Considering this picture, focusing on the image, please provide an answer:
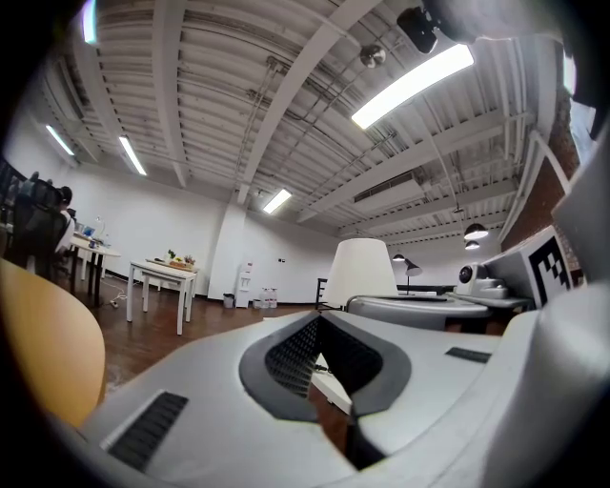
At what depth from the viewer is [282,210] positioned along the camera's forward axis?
4056 millimetres

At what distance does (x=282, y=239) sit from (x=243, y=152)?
241.8 cm

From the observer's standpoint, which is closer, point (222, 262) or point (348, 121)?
point (348, 121)

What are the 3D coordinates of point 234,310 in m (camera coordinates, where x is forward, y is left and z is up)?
(2.534, 1.629, -1.445)

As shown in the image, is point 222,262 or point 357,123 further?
point 222,262

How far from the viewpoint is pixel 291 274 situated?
393.7 cm

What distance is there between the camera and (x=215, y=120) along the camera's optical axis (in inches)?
56.77

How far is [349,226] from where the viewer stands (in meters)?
4.75

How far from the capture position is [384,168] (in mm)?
2010

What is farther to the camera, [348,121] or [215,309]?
[215,309]

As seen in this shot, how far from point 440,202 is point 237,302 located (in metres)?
5.07

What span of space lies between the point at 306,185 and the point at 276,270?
229.0cm

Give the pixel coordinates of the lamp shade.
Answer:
(362, 272)

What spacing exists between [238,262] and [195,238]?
1.16 metres

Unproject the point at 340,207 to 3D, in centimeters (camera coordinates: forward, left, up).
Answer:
(371.1, -69.0, 86.3)

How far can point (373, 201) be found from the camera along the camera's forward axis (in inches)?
107.79

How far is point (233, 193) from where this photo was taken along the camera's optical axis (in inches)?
127.95

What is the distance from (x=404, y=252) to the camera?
15.730 ft
